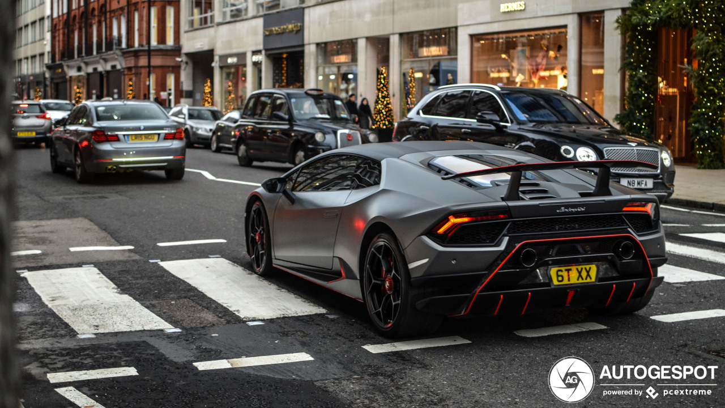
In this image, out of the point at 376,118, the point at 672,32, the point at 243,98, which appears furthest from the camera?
the point at 243,98

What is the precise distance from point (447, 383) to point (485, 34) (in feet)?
83.9

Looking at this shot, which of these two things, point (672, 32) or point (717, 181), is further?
point (672, 32)

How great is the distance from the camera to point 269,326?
19.6 feet

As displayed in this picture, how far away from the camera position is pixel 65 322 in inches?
241

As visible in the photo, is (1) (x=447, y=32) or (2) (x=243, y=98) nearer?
(1) (x=447, y=32)

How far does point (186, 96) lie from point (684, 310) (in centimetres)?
5269

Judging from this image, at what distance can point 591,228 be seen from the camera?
5.39m

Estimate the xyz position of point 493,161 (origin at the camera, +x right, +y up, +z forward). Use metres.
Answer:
(0.96, 0.31, 6.15)

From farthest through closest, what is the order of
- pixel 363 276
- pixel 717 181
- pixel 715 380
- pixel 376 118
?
pixel 376 118, pixel 717 181, pixel 363 276, pixel 715 380

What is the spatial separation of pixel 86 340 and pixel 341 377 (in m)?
1.91

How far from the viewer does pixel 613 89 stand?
79.8ft

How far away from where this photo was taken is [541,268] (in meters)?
5.25

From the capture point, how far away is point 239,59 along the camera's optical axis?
47.7 meters

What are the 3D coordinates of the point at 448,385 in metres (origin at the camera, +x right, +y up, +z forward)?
(0.47, -0.99, 4.59)

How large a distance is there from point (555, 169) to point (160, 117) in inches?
482

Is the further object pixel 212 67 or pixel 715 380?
pixel 212 67

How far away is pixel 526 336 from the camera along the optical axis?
564cm

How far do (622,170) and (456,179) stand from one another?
6460 mm

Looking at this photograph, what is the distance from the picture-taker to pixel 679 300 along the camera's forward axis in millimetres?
6719

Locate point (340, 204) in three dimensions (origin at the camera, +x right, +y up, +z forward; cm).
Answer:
(-17, 0, 635)

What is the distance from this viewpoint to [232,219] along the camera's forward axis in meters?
11.7

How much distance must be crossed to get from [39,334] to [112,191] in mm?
9769
